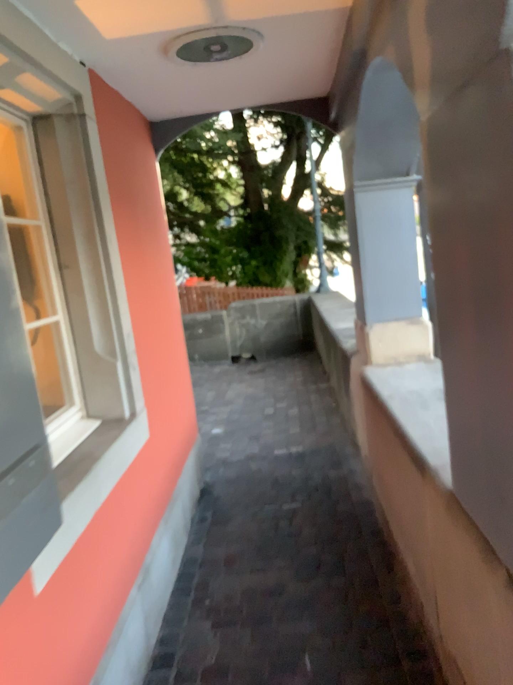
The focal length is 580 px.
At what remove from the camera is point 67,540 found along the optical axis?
1.54 meters

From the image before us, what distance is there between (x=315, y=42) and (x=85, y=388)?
1647 mm

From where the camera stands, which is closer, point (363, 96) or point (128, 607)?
point (128, 607)

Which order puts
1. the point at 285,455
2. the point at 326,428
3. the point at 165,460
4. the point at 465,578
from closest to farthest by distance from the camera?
1. the point at 465,578
2. the point at 165,460
3. the point at 285,455
4. the point at 326,428

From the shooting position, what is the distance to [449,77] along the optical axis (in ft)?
3.68

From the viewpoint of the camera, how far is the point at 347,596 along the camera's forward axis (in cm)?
229

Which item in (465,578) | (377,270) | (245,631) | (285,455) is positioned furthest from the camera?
(285,455)

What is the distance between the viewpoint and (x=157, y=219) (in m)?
2.92

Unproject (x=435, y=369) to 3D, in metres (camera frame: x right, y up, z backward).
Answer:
(0.92, -0.18, -2.95)

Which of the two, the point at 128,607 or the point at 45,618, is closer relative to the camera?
the point at 45,618

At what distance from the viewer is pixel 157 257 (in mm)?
2811

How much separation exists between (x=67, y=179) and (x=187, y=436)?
1759 millimetres

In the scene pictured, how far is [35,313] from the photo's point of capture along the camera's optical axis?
90.6 inches

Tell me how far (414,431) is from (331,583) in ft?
2.65

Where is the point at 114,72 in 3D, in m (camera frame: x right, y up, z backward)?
(-0.58, 1.08, -2.38)

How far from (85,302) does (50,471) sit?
92cm

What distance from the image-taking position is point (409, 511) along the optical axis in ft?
6.50

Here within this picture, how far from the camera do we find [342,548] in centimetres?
265

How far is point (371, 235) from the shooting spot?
9.82 feet

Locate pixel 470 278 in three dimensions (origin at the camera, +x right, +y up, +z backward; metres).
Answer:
(0.43, 0.11, -1.15)

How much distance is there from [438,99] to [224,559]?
218 cm

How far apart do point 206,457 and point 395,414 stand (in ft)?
6.88

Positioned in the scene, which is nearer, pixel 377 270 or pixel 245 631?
pixel 245 631
